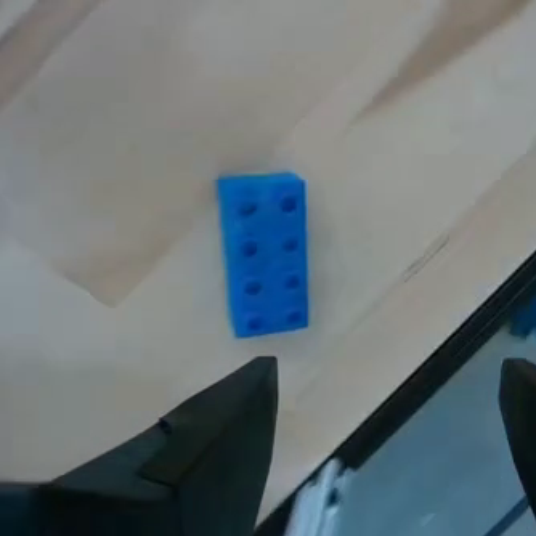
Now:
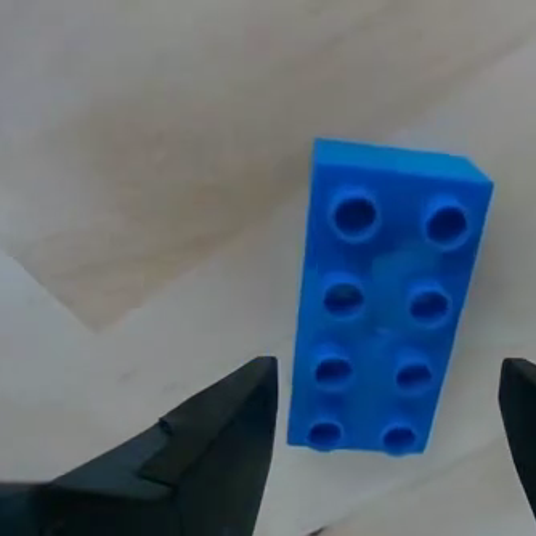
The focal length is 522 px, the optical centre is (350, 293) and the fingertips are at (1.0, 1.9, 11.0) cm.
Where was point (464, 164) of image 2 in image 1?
[290, 175]
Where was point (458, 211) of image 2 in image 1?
[291, 197]
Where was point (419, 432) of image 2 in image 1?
[303, 312]
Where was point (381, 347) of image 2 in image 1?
[273, 270]
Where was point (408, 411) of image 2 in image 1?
[295, 301]
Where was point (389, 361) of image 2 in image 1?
[279, 276]
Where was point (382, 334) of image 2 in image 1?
[272, 263]
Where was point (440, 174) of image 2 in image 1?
[277, 180]
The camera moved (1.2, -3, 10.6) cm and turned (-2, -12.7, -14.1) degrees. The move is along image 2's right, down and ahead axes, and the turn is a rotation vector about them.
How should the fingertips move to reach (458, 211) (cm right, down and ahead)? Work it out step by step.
Match in image 1: (291, 197)
Lens distortion: small, but the point shifts too little to triangulate reliably
Depth by eye ≈ 9.1 cm
Right of the camera = (x - centre x) × depth / focal length = (458 - 350) × 9.1 / 522 = 1.9 cm
Down from the camera = (y - centre y) × depth / focal length = (211 - 293) × 9.1 / 522 = -1.4 cm
Offset = (right, down, depth) - fingertips = (1.9, -1.4, 9.1) - (1.0, 1.9, 11.0) = (0.9, -3.3, -1.9) cm
If I closed now, would that point be between the fingertips? no
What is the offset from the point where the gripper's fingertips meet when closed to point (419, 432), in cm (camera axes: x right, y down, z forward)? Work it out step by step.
Match in image 1: (303, 312)
Lens distortion: small
Corrected for the turn = (303, 312) rotated by (2, 12.7, 14.1) degrees = (417, 296)
Shift in y = 296 - 432 = -136 px
Pixels from centre = 296 - 293 = 3 px
Depth = (focal length × move down - pixels from centre × move ahead) / shift = (522 × (-3) - 3 × 10.6) / (-136) = (-1566 - 31.8) / (-136) = -1597.8 / (-136) = 11.7 cm
Right of the camera = (x - centre x) × depth / focal length = (419 - 350) × 11.7 / 522 = 1.5 cm
Down from the camera = (y - centre y) × depth / focal length = (432 - 293) × 11.7 / 522 = 3.1 cm
Offset = (right, down, depth) - fingertips = (1.5, 3.1, 11.7) - (1.0, 1.9, 11.0) = (0.5, 1.2, 0.7) cm
If I closed now, would that point be between the fingertips? maybe
